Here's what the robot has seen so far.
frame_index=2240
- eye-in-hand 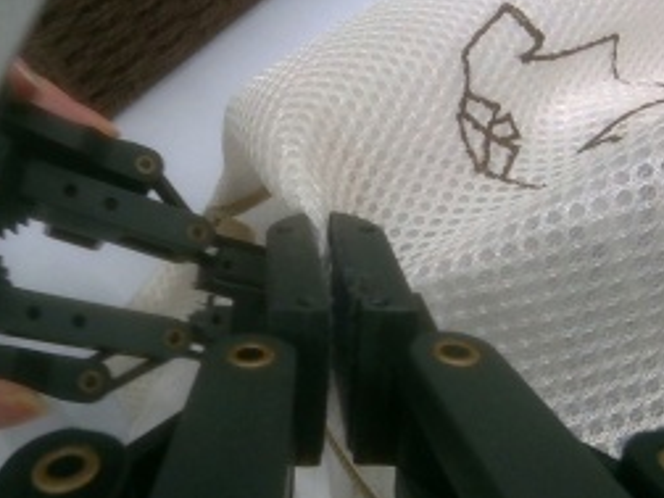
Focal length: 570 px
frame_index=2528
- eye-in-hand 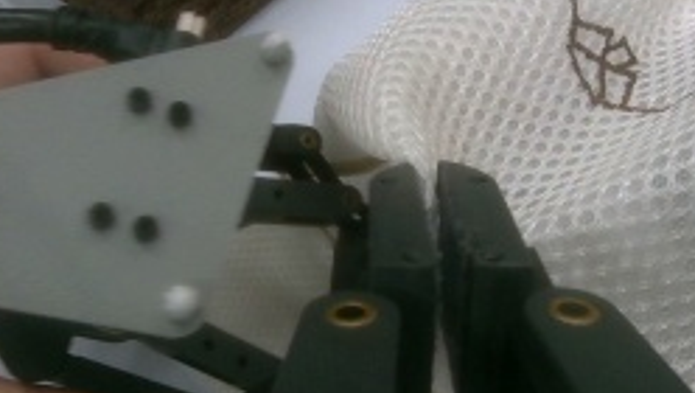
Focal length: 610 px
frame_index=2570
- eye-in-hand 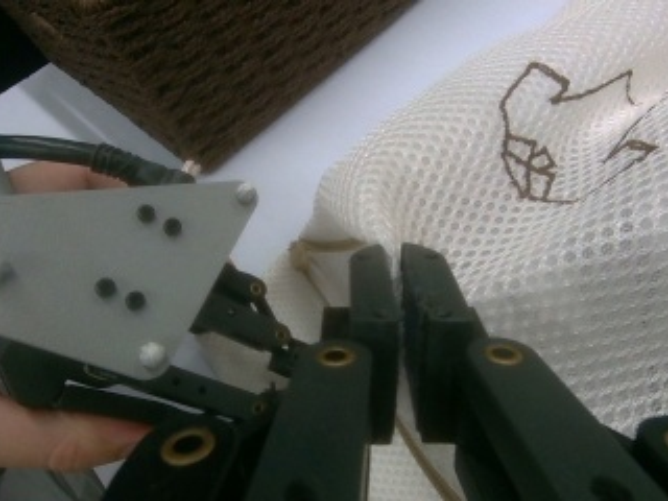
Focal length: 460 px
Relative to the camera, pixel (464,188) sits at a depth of 168 mm.
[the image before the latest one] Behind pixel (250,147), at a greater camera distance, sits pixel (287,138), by 64 mm.
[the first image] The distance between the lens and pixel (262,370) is 83 mm.
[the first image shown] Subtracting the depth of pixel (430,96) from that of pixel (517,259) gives -32 mm.
